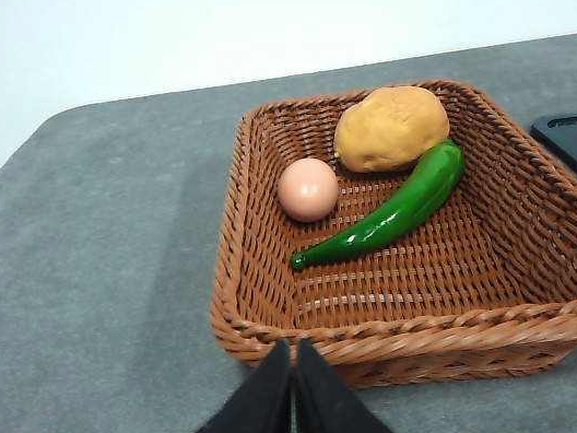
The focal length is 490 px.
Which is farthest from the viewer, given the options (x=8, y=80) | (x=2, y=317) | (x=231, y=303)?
(x=8, y=80)

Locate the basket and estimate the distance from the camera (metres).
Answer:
(251,246), 0.276 metres

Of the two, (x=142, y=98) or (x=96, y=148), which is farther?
(x=142, y=98)

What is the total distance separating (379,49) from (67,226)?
483 millimetres

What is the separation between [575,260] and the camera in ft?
0.808

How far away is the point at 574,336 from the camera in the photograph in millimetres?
188

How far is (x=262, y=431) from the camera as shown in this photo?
3.16 inches

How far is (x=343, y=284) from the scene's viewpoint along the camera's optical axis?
0.301m

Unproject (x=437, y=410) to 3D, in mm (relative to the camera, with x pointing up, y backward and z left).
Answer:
(-92, -232, -71)

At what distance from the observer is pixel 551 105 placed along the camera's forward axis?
1.679 ft

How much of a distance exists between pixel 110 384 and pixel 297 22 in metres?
0.544

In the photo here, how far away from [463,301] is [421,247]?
0.176 ft

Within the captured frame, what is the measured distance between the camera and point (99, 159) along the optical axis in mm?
538

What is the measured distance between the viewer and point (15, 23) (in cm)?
64.2

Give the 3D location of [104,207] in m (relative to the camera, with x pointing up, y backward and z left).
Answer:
(0.008, -0.442, 0.163)

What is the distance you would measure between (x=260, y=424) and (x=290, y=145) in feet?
1.206

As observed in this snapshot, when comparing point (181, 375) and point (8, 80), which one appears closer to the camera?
point (181, 375)

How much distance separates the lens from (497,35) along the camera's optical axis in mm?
705
